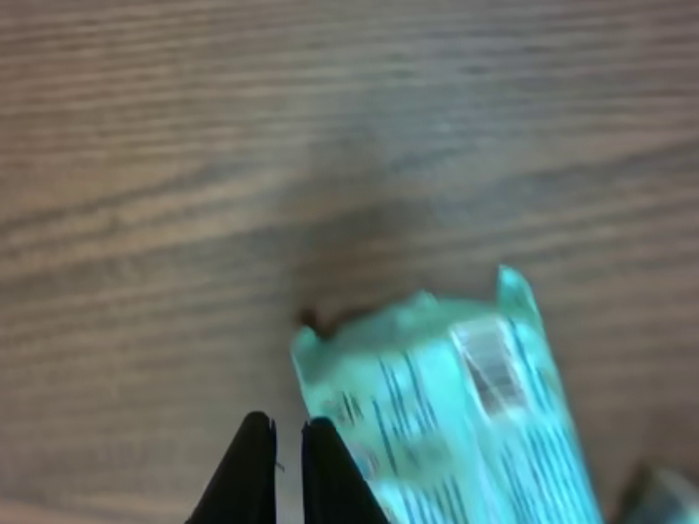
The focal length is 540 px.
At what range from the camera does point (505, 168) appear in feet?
0.59

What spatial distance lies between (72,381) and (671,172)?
216 millimetres

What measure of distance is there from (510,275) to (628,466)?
7.4 cm

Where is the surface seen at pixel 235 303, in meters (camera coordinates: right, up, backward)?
(-0.040, -0.014, -0.186)

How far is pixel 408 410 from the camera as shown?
0.16 metres

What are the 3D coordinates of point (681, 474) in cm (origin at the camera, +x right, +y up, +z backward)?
(10.8, -6.9, -18.6)

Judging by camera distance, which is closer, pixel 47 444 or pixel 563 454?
pixel 563 454

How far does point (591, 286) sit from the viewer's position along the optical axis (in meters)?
0.18

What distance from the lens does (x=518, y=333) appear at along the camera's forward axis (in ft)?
0.55

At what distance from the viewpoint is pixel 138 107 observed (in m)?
0.18

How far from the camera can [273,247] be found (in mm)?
184

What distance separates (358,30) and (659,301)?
13.2cm

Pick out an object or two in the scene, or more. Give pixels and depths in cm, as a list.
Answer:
- green packet (460,423): 15.9 cm

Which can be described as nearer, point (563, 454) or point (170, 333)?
point (563, 454)

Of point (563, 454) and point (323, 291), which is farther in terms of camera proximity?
point (323, 291)

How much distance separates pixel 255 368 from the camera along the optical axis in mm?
188

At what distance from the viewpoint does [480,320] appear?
169mm

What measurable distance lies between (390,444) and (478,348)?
0.04 m
